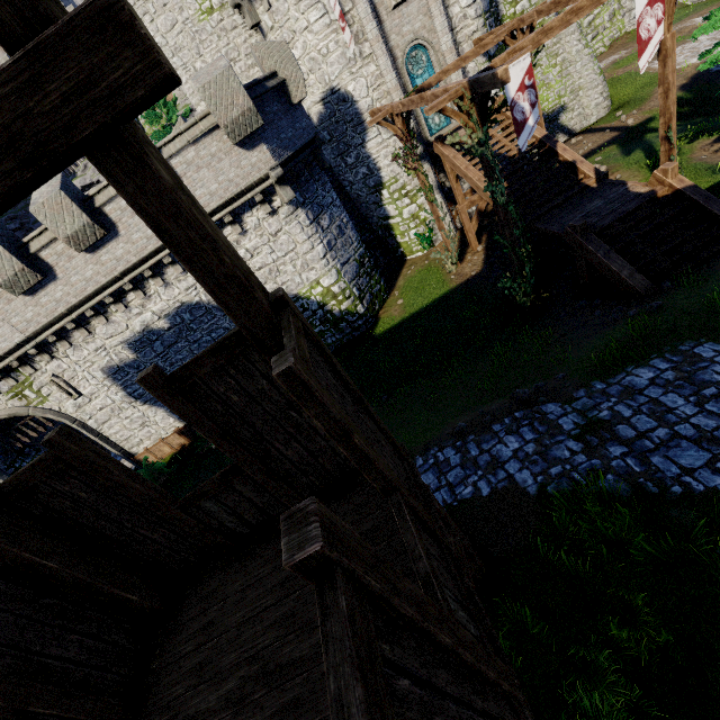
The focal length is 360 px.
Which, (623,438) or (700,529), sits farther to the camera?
(623,438)

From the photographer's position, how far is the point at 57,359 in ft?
52.0

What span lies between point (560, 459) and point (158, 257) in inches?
603

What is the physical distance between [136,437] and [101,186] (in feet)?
39.4

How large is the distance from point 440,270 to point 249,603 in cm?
1820

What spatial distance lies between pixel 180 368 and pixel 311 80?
19.8 m

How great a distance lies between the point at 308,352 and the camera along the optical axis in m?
2.46

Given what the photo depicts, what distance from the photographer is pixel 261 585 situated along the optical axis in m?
3.56

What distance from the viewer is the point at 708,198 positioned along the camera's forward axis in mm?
10148

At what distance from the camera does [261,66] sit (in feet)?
45.5

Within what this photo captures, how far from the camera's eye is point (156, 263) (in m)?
14.9

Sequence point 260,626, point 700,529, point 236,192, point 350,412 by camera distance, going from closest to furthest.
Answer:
point 350,412, point 260,626, point 700,529, point 236,192

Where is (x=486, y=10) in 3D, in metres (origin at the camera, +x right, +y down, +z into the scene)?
(5.99, -16.53, 17.03)

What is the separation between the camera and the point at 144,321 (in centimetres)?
1594

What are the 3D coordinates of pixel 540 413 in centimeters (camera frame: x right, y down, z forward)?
(355, 105, 707)

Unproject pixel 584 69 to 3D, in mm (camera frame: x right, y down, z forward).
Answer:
(12888, -16699, 20672)

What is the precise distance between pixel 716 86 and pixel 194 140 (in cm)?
2475

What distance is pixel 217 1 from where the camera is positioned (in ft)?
55.1

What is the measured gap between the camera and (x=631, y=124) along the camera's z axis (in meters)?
18.6

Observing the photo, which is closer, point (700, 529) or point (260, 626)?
point (260, 626)

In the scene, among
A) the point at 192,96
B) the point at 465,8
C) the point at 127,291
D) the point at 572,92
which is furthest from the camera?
the point at 572,92

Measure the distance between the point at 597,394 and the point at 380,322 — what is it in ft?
40.8

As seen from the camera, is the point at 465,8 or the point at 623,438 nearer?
the point at 623,438
